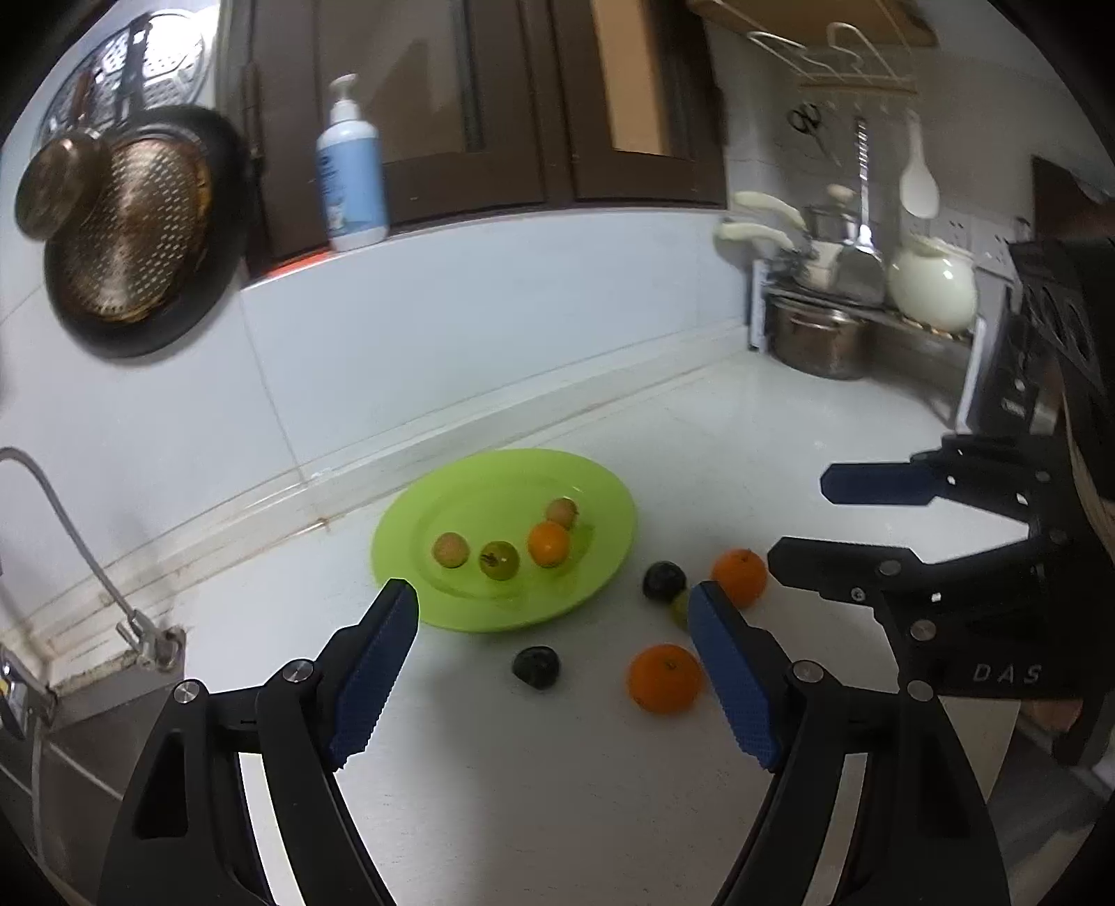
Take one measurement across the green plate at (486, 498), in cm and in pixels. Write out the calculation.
True size ≈ 21.0 cm
Edges: (373, 572), (634, 506)
Apparent size = √((634 - 373)² + (572 - 506)²) = 269 px
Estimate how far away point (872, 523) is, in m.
0.302
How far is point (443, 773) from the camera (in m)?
0.186
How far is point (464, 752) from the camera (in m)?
0.197
